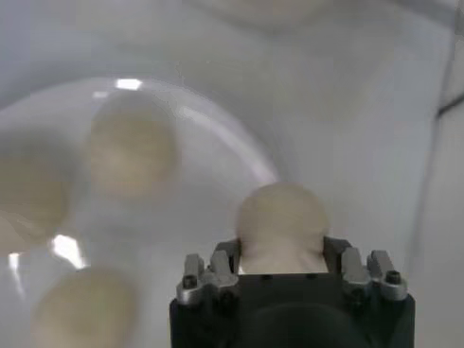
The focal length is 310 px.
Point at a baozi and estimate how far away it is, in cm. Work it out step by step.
Position in the image: (281, 228)
Edges: (237, 229), (327, 226)
Apparent size = sqrt((327 - 237)**2 + (229 - 226)**2) = 90 px
Real size ~ 6.7 cm
Distance from the camera = focal length * real size / apparent size = 310 * 6.7 / 90 = 23.1 cm
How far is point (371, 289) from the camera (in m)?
0.159
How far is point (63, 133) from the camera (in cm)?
30.2
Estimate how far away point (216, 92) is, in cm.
36.3
